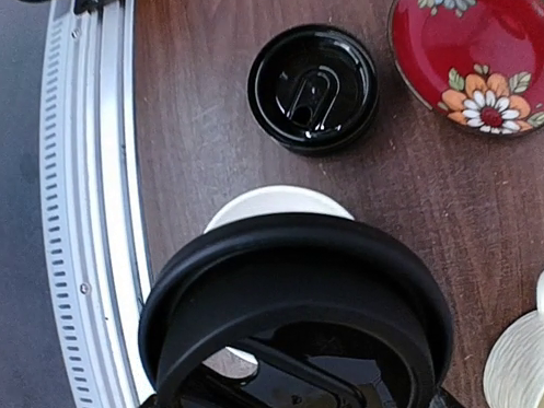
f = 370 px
Seen from the camera, the red flowered plate at (479, 48) lies at a depth of 10 in.
Side to side, the width of the black lid at (312, 81) is about 3 in.
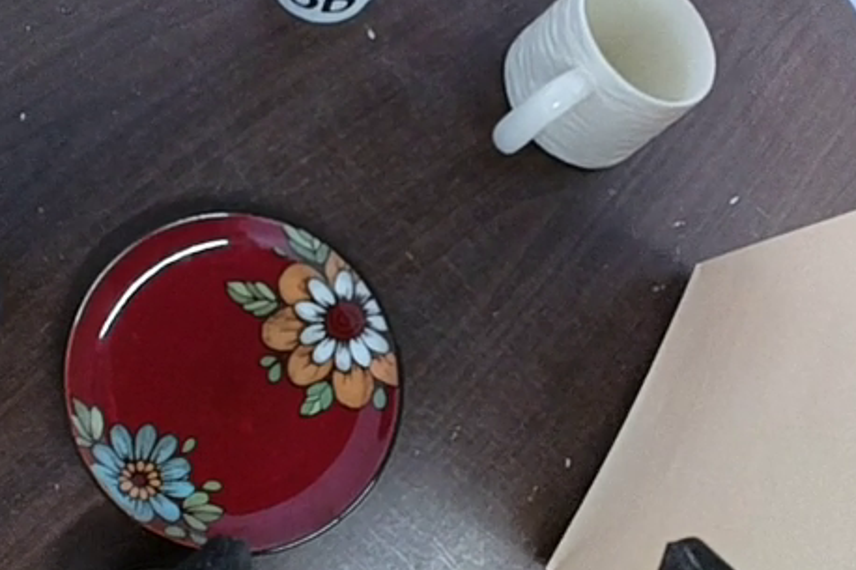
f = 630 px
Seen from the camera, the red patterned plate at (232, 372) lies at a depth of 11 in.
Side to side, the width of the mug at (630, 25) is about 4 in.
